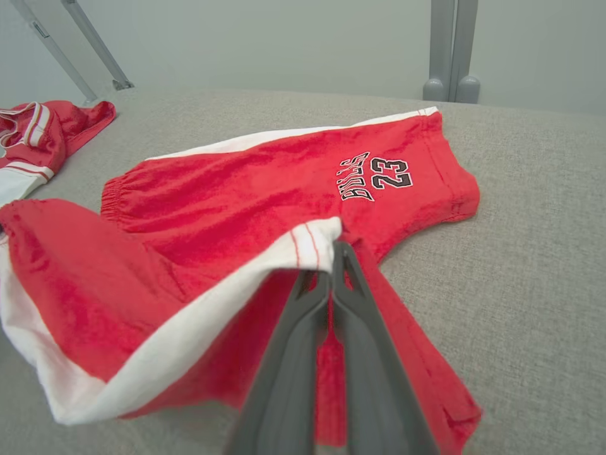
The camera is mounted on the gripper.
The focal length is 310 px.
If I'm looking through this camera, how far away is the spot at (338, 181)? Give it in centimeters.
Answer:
23.0 cm
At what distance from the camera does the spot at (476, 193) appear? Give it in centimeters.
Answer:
19.7 cm
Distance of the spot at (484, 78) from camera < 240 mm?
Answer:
no
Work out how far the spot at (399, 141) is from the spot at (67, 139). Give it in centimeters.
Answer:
42.9 cm
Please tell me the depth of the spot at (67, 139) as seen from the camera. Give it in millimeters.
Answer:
420 mm
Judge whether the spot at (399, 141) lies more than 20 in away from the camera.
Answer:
no
